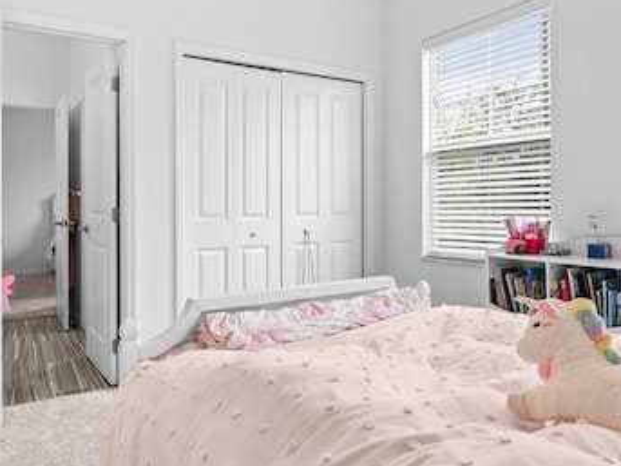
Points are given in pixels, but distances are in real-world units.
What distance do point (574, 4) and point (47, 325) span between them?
15.3 ft

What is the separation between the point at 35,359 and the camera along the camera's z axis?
3751mm

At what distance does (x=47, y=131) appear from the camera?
715 centimetres

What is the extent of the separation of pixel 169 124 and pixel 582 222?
2.43 metres

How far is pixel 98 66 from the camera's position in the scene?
138 inches

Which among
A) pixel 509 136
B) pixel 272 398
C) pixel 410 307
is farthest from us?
pixel 509 136

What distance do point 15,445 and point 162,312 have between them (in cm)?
109

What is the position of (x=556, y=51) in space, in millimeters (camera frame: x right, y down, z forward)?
(1391, -1041, 3195)

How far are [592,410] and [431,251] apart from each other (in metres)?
2.97

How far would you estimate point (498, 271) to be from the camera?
329 cm

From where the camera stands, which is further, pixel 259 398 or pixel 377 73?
pixel 377 73

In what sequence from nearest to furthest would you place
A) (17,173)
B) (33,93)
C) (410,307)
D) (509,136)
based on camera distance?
(410,307) → (509,136) → (33,93) → (17,173)

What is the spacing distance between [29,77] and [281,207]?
373cm

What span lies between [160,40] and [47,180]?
15.9 feet

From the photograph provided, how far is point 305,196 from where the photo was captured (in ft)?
13.0

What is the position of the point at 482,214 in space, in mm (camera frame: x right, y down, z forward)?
(1116, -131, 3727)

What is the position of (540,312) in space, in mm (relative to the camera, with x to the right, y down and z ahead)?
(506, 173, 1294)

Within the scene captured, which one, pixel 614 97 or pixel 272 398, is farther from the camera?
pixel 614 97

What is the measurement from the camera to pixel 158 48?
3.22 m

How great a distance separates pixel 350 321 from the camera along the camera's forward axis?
208 centimetres

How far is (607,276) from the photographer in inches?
114

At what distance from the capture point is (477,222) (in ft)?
12.3

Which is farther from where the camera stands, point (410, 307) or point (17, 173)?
point (17, 173)
